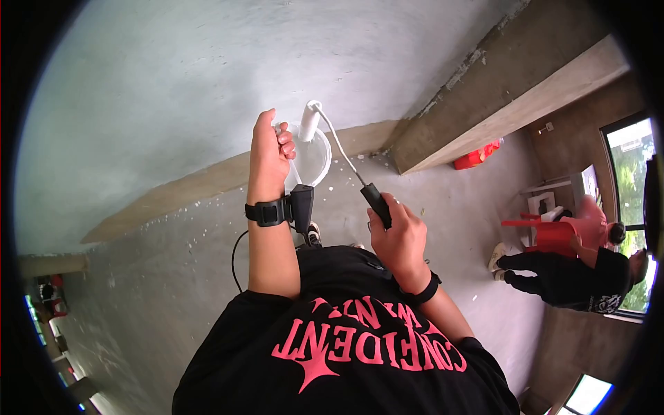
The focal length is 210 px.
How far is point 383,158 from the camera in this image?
4.889 ft

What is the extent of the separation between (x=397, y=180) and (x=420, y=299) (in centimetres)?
124.8

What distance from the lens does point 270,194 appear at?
0.951 feet

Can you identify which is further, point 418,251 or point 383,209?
point 383,209

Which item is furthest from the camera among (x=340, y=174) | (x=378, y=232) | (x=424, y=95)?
(x=340, y=174)

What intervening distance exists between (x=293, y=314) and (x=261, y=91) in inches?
22.59

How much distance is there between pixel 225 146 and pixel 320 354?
82.3 centimetres

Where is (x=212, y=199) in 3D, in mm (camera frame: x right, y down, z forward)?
(-936, -79, 1393)

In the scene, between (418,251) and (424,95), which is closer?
(418,251)

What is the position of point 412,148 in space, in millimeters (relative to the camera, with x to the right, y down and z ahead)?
(442, -358, 1161)

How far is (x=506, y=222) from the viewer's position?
1.380 metres

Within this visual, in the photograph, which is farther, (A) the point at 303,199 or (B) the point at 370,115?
(B) the point at 370,115

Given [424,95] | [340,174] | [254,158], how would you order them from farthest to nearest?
[340,174]
[424,95]
[254,158]

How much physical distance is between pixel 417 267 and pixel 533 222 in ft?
5.968

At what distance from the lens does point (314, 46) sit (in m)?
0.400

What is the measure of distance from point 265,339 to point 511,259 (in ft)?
6.618

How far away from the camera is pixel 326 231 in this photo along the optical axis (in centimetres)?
149.6

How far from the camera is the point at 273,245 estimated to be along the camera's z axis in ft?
0.990

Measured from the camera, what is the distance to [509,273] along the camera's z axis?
133.6 cm

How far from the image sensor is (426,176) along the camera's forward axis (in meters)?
1.488

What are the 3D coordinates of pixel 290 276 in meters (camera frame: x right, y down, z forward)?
(-0.076, 0.108, 0.326)

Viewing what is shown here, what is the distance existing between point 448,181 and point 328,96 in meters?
1.253

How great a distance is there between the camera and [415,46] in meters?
0.452
